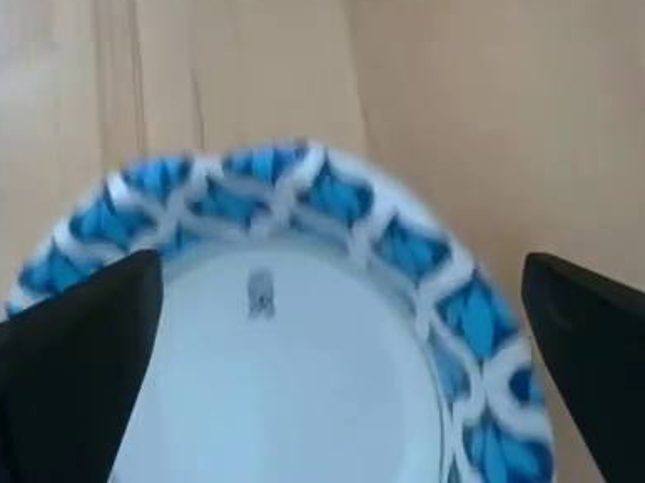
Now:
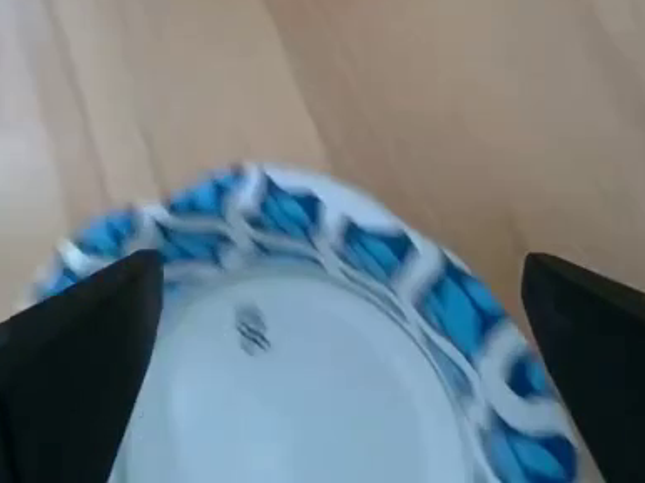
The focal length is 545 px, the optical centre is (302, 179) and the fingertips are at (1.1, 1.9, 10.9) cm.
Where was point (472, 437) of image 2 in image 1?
[454, 431]
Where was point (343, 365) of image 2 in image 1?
[342, 345]
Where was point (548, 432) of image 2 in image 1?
[534, 435]
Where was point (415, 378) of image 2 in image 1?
[408, 369]
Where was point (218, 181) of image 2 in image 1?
[279, 153]
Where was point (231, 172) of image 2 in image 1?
[295, 148]
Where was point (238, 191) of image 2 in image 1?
[295, 166]
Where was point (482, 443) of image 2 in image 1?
[463, 437]
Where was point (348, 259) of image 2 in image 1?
[381, 251]
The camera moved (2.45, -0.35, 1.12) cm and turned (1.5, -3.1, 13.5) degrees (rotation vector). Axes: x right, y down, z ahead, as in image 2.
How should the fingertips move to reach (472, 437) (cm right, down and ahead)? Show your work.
In image 1: (454, 431)
Lens distortion: small
With the camera's turn undone = (454, 431) rotated by (-1.5, 3.1, -13.5) degrees = (547, 406)
Parallax in x = 547 − 472 = 75 px
Pixels from centre = 547 − 302 = 245 px
Depth = (focal length × move right − pixels from centre × move ahead) / parallax = (545 × 2.45 − 245 × 1.12) / 75 = (1335.25 − 274.4) / 75 = 1060.85 / 75 = 14.1 cm
Right of the camera = (x − centre x) × depth / focal length = (472 − 302) × 14.1 / 545 = 4.4 cm
Down from the camera = (y − centre y) × depth / focal length = (437 − 179) × 14.1 / 545 = 6.7 cm
From the fingertips = (right, down, depth) − fingertips = (4.4, 6.7, 14.1) − (1.1, 1.9, 10.9) = (3.3, 4.8, 3.2) cm
Between the fingers? no
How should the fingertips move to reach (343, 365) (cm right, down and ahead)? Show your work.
In image 1: (342, 345)
Lens distortion: small
With the camera's turn undone = (342, 345) rotated by (-1.5, 3.1, -13.5) degrees = (412, 344)
Parallax in x = 412 − 343 = 69 px
Pixels from centre = 412 − 302 = 110 px
Depth = (focal length × move right − pixels from centre × move ahead) / parallax = (545 × 2.45 − 110 × 1.12) / 69 = (1335.25 − 123.2) / 69 = 1212.05 / 69 = 17.6 cm
Right of the camera = (x − centre x) × depth / focal length = (343 − 302) × 17.6 / 545 = 1.3 cm
Down from the camera = (y − centre y) × depth / focal length = (365 − 179) × 17.6 / 545 = 6.0 cm
From the fingertips = (right, down, depth) − fingertips = (1.3, 6.0, 17.6) − (1.1, 1.9, 10.9) = (0.2, 4.1, 6.7) cm
Between the fingers? no
